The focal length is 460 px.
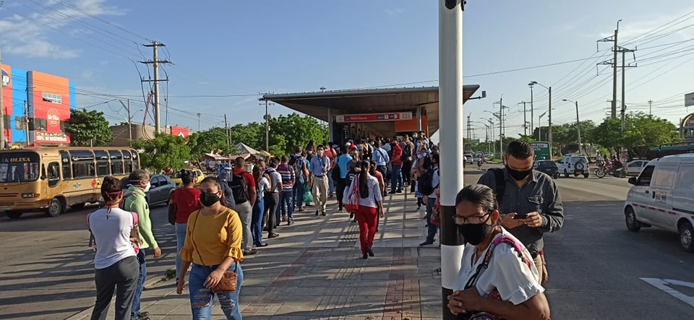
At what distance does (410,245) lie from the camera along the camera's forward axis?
8586 mm

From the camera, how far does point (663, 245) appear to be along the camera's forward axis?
29.3 feet

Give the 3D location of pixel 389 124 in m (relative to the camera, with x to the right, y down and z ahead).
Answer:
(3.59, -3.01, 39.31)

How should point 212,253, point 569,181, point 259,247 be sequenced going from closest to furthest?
point 212,253
point 259,247
point 569,181

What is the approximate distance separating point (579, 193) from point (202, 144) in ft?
101

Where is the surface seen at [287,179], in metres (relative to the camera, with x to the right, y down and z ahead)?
(-1.38, 0.45, 10.67)

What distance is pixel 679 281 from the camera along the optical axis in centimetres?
646

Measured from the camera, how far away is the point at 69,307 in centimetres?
602

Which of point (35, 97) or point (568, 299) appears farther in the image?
point (35, 97)

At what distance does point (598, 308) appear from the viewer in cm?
530

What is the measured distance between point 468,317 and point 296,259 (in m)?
6.05

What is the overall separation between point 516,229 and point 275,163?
7.64 m

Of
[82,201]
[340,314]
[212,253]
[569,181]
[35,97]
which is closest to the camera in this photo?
[212,253]

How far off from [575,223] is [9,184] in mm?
18702

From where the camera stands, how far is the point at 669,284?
6277mm

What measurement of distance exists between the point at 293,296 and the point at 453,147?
10.5ft

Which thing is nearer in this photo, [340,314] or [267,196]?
[340,314]

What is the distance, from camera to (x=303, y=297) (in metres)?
5.74

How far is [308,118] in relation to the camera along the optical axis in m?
61.2

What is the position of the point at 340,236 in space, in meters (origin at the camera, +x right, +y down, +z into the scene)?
(-0.13, 1.60, 9.66)

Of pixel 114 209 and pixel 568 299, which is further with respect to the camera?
pixel 568 299

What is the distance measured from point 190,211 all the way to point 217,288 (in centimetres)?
279

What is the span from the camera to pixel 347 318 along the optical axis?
193 inches
